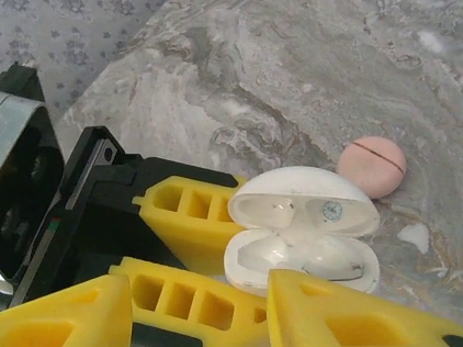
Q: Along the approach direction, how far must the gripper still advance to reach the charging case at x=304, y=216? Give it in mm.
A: Approximately 39 mm.
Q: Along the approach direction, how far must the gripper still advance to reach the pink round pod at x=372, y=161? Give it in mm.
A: Approximately 208 mm.
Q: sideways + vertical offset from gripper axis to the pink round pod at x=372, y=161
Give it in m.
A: Right by 0.132 m, down by 0.085 m.
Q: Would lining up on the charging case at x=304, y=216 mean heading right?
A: Yes.
